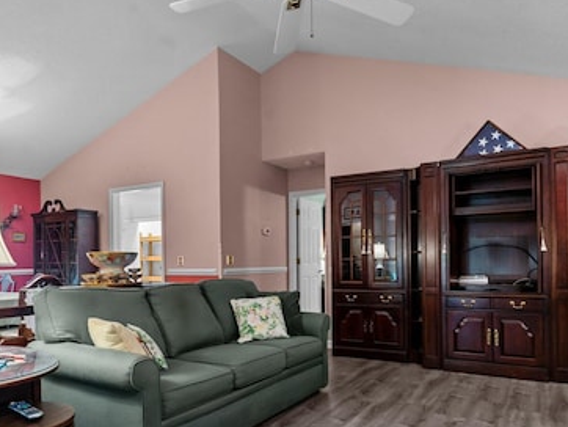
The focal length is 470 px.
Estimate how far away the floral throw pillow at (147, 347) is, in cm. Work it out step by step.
Opposite edges: (130, 323), (166, 370)
True size across the line of sight ≈ 34.5 cm
Size in pixels = sqrt((166 - 130)^2 + (370 - 323)^2) = 59 px
Distance = focal length * true size / size in pixels = 470 * 34.5 / 59 = 274.8 cm
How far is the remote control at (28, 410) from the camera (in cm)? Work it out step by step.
Opposite edges: (11, 402), (40, 418)
True size across the line of sight ≈ 13.6 cm
Size in pixels = sqrt((40 - 11)^2 + (418 - 402)^2) = 33 px
Distance = focal length * true size / size in pixels = 470 * 13.6 / 33 = 193.7 cm
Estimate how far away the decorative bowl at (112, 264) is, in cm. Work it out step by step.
Opposite edges: (86, 254), (138, 254)
True size across the line of sight ≈ 38.4 cm
Size in pixels = 138 - 86 = 52 px
Distance = focal length * true size / size in pixels = 470 * 38.4 / 52 = 347.1 cm
